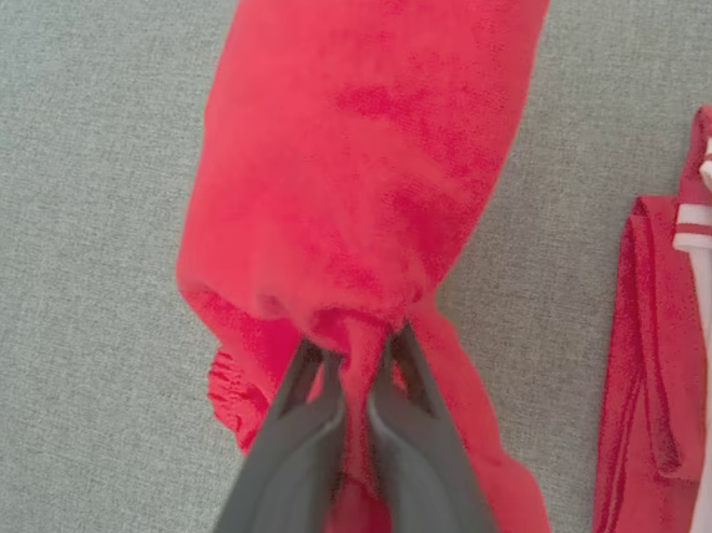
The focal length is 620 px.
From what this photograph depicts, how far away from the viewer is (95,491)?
25.4cm

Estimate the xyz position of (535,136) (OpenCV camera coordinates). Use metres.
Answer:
(0.068, -0.049, 0.230)

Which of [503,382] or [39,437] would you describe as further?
[39,437]

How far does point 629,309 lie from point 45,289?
23.6 cm

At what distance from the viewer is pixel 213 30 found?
0.274m

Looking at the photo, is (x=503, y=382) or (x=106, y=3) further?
(x=106, y=3)

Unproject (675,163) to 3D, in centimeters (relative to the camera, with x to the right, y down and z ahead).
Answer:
(11.5, -3.7, 21.7)

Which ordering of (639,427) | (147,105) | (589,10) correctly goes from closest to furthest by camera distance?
(639,427) < (589,10) < (147,105)

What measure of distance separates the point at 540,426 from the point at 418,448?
0.154 metres

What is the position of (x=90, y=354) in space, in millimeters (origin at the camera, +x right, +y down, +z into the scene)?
(-111, 37, 261)

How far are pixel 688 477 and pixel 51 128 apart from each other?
0.291m

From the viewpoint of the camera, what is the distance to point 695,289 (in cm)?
19.2

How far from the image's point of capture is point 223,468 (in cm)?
23.8

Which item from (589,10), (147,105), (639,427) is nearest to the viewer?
(639,427)

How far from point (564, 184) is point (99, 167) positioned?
196 mm

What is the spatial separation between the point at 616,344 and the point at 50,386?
8.90 inches

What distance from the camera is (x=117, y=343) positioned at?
0.845ft

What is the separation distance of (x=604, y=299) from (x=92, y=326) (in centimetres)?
20.4

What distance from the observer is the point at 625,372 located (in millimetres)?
202

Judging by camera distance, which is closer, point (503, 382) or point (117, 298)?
point (503, 382)

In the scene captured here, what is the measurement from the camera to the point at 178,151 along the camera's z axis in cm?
26.5

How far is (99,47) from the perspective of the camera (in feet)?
0.946

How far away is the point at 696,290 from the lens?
0.633 ft
